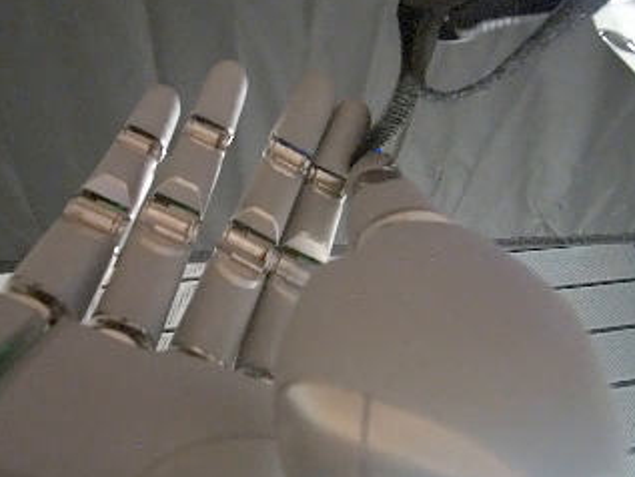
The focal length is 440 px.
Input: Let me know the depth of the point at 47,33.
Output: The point at 47,33 sits about 49.0 centimetres away.
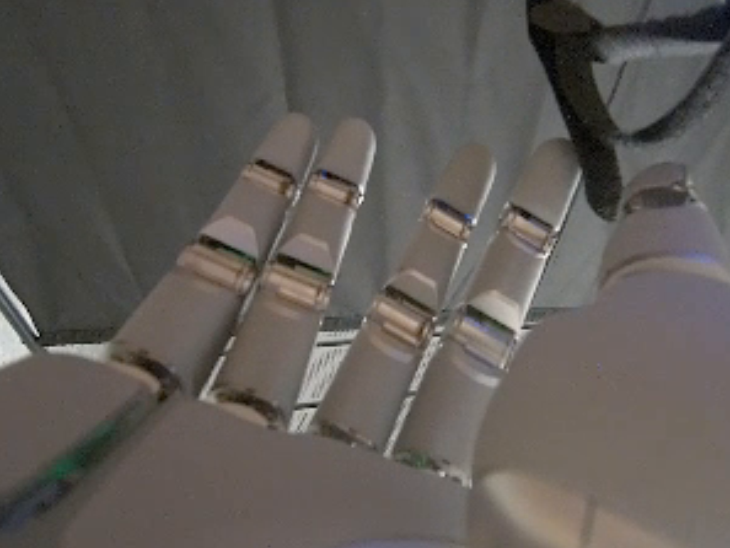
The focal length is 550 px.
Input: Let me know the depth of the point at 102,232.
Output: The point at 102,232 sits about 70.8 centimetres away.
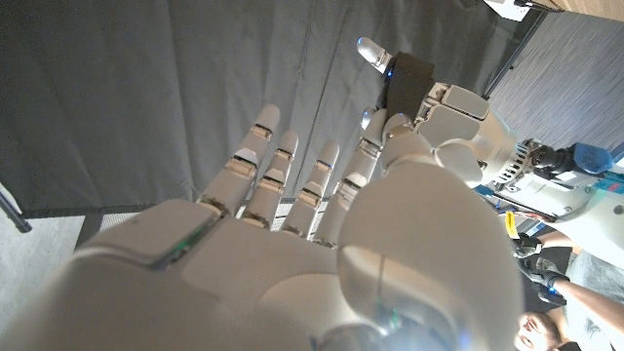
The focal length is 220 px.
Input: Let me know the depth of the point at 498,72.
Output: The point at 498,72 sits about 90.9 centimetres away.
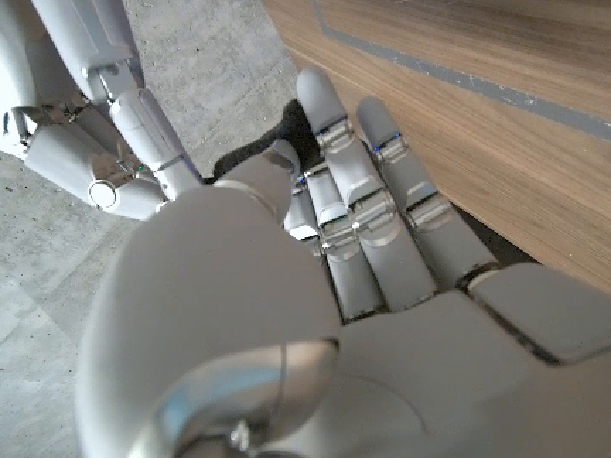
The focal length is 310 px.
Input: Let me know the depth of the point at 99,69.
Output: The point at 99,69 sits about 13.2 centimetres away.
